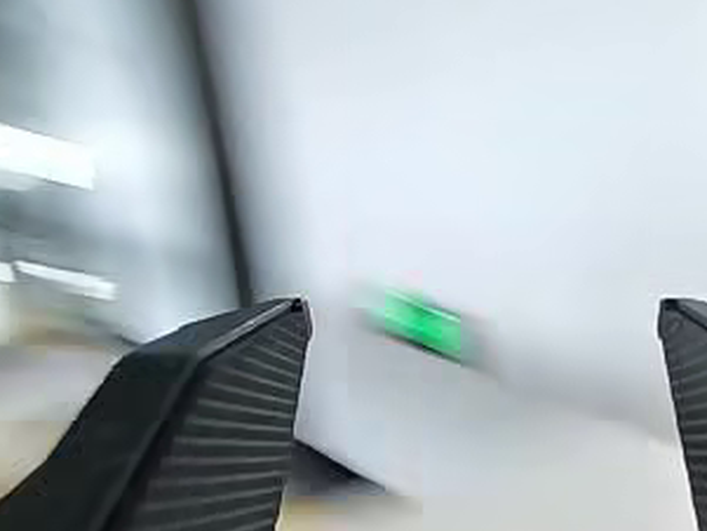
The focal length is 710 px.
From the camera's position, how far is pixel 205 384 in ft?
0.242

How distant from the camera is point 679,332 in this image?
0.287 feet

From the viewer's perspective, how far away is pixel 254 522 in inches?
3.42

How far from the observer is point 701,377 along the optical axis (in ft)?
0.261
